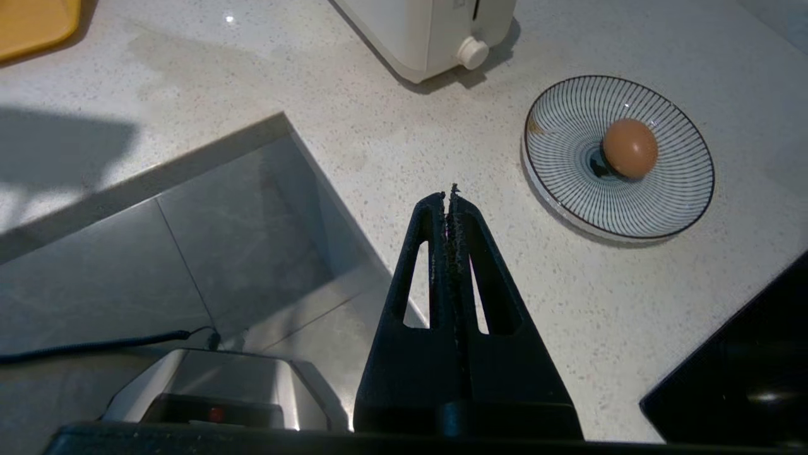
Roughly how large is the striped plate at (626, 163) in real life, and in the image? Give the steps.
Real span ~ 17.6 cm
Endpoints: (526, 123), (711, 197)
Span in the image = sqrt((711 - 526)**2 + (197 - 123)**2) = 199 px
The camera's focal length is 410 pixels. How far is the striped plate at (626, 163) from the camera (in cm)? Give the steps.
Distance = focal length * real span / span in the image = 410 * 17.6 / 199 = 36.3 cm
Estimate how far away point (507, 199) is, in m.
0.377
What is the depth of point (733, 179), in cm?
40.2
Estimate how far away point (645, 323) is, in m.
0.337
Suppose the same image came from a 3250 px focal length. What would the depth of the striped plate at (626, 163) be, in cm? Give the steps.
Distance = focal length * real span / span in the image = 3250 * 17.6 / 199 = 287.4 cm
